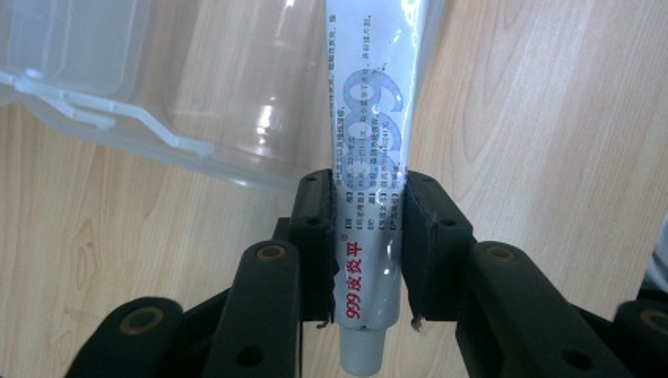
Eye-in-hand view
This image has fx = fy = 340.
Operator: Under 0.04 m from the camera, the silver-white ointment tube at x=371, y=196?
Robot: no
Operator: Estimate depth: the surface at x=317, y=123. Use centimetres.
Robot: 24.7 cm
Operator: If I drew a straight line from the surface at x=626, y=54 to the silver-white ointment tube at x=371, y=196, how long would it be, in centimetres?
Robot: 22.8 cm
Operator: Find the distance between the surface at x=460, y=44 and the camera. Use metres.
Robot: 0.227 m
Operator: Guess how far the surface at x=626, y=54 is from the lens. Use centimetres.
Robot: 21.2 cm
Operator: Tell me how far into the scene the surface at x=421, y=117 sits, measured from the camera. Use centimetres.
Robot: 23.5 cm
